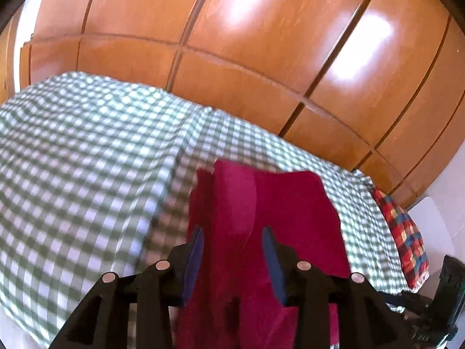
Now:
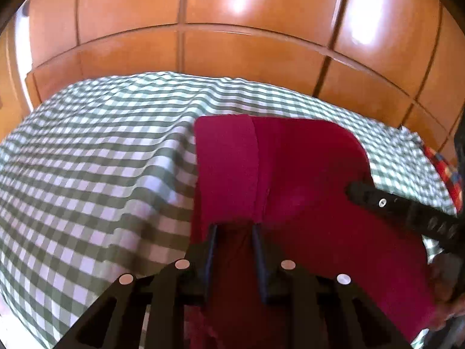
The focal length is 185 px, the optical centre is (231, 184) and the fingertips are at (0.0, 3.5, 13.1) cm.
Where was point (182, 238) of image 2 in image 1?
[169, 248]
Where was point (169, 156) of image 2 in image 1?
[163, 185]
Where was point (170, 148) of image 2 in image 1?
[163, 178]
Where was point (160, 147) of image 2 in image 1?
[153, 174]
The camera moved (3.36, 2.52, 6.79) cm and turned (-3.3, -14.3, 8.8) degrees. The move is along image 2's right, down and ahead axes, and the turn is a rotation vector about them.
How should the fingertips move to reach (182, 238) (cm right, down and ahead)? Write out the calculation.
Same point in image 1: (169, 248)
Lens distortion: small
Without the rotation = (169, 248) rotated by (3.3, 14.3, -8.8) degrees = (227, 239)
Disparity in x = 227 - 182 = 45 px
Pixels from centre = 227 - 231 = -4 px
Depth = (focal length · move right - pixels from centre · move ahead) / disparity = (185 · 3.36 - (-4) · 6.79) / 45 = (621.6 - (-27.16)) / 45 = 648.76 / 45 = 14.4 cm
Right of the camera ≈ -4.0 cm
Down from the camera ≈ 4.4 cm
Offset = (right, down, depth) - fingertips = (-4.0, 4.4, 14.4) - (0.0, 3.5, 13.1) = (-4.0, 0.9, 1.3) cm
Would closing now pinch that exact spot? maybe
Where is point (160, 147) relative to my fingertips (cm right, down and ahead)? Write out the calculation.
Same point in image 1: (153, 174)
Lens distortion: small
Without the rotation = (153, 174) rotated by (3.3, 14.3, -8.8) degrees = (202, 172)
Disparity in x = 202 - 160 = 42 px
Pixels from centre = 202 - 231 = -29 px
Depth = (focal length · move right - pixels from centre · move ahead) / disparity = (185 · 3.36 - (-29) · 6.79) / 42 = (621.6 - (-196.91)) / 42 = 818.51 / 42 = 19.5 cm
Right of the camera ≈ -8.0 cm
Down from the camera ≈ -4.2 cm
Offset = (right, down, depth) - fingertips = (-8.0, -4.2, 19.5) - (0.0, 3.5, 13.1) = (-8.0, -7.7, 6.4) cm
Would closing now pinch that exact spot? no
